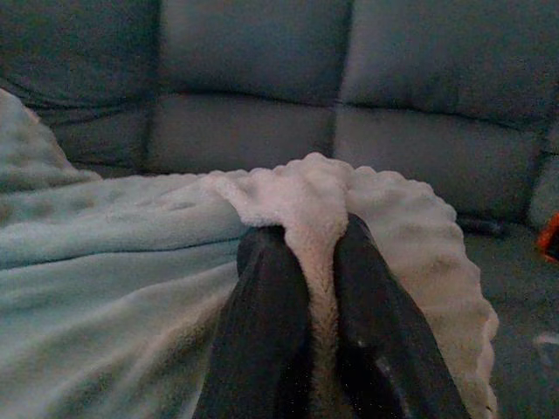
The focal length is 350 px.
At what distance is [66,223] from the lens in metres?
0.126

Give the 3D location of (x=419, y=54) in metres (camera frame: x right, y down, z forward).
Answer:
(0.331, -0.356, 0.826)

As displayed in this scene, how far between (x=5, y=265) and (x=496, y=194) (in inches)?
38.88

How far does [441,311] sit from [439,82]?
0.881m

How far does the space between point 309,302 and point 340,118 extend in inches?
34.50

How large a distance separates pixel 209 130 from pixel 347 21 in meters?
0.436

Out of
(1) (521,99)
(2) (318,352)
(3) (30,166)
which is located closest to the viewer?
(2) (318,352)

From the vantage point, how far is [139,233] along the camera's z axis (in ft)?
0.334

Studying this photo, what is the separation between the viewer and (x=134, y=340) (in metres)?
0.083

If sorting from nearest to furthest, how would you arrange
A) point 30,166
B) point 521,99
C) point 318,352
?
point 318,352 < point 30,166 < point 521,99

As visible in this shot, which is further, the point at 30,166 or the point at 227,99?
the point at 227,99

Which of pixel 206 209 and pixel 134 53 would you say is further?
pixel 134 53

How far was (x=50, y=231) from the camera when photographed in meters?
0.106

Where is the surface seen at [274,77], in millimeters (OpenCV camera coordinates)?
(-12, -326, 894)

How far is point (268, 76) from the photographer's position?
895 millimetres

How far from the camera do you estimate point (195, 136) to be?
36.56 inches

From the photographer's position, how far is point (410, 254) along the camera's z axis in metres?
0.109

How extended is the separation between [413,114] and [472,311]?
85.9 centimetres

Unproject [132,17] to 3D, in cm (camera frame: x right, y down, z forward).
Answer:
(-37.3, -47.9, 89.0)

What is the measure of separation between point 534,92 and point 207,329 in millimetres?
1018

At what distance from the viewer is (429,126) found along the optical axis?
2.832 ft

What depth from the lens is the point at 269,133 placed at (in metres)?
0.910
